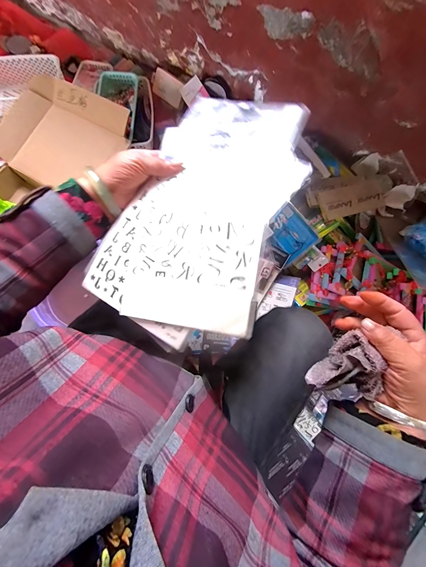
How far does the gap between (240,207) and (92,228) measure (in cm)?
19.3

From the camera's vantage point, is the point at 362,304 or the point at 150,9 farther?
the point at 150,9

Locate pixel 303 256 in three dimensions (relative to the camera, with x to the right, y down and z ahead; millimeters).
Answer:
(270, -81, 753)

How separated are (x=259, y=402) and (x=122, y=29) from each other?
1380mm

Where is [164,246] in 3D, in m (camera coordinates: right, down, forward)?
(-0.060, -0.046, 0.311)

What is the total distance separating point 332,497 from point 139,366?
24.2 cm

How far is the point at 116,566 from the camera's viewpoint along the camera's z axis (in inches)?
5.74

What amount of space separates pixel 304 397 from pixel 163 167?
1.269 feet

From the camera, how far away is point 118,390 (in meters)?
0.228

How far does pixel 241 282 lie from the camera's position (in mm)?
288

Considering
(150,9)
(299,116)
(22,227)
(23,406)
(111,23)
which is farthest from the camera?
(111,23)

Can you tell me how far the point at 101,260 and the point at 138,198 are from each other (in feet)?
0.316

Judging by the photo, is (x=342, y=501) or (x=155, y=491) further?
(x=342, y=501)

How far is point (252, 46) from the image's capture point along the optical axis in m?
0.733

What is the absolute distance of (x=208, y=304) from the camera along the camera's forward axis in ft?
0.978

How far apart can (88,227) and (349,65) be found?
0.787 metres

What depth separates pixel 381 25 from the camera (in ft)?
1.838

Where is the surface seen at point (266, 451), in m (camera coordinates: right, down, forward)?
(0.079, 0.248, 0.373)

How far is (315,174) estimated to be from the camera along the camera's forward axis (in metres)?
0.778

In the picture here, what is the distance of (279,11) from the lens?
0.629 meters

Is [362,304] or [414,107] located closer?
[362,304]

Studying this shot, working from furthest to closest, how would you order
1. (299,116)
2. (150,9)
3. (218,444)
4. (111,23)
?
1. (111,23)
2. (150,9)
3. (299,116)
4. (218,444)

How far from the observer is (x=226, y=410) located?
381 mm
